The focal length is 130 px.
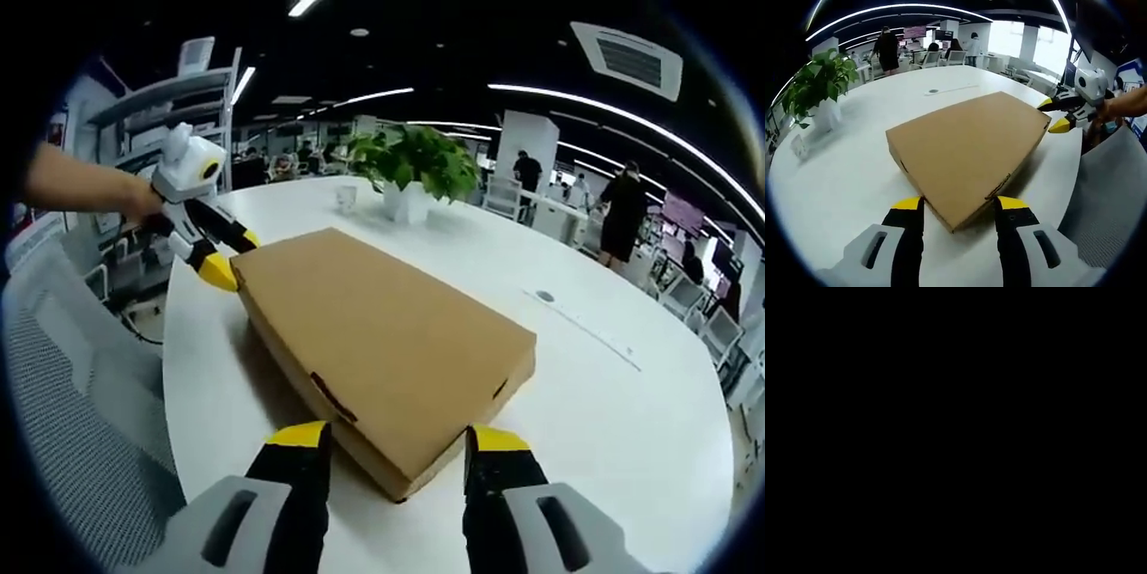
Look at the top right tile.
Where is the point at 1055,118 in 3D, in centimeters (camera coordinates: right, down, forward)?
(42.2, -10.6, 43.9)

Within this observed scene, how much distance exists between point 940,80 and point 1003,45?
5267mm

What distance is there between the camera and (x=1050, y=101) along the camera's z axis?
23.0cm

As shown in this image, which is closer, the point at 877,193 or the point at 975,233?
the point at 975,233

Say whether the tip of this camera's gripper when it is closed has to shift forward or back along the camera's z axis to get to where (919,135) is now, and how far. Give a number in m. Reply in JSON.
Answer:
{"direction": "forward", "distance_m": 0.027}

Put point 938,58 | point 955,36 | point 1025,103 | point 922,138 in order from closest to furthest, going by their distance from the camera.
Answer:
1. point 922,138
2. point 1025,103
3. point 938,58
4. point 955,36

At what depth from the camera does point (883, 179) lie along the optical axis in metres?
0.199

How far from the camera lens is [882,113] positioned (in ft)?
1.198

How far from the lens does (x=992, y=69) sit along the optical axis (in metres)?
4.166

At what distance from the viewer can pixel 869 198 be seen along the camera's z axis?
16.5 cm

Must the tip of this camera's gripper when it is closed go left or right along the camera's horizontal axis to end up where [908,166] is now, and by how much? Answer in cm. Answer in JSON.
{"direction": "left", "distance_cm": 5.0}

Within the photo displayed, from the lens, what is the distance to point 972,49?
9.218ft

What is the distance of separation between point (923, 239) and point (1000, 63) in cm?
517.8

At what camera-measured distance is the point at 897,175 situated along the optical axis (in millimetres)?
210

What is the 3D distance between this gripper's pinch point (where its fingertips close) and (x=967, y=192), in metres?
0.023

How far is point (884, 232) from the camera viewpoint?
51 millimetres

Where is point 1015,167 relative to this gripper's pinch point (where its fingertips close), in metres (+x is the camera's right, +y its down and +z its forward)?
(0.063, -0.023, 0.004)

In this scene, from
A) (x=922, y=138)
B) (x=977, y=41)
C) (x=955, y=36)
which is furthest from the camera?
(x=955, y=36)

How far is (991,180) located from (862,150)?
11.76 inches

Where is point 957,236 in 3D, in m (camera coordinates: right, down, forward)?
(-0.004, 0.135, 0.145)

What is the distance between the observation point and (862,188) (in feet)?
0.573

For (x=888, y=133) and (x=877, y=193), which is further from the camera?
(x=877, y=193)

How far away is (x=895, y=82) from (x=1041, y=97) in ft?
2.944

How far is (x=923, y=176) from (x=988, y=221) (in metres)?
0.129

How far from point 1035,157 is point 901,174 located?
0.299m

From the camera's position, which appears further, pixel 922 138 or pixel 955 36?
pixel 955 36

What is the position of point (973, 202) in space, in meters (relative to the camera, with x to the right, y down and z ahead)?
(0.010, 0.050, 0.098)
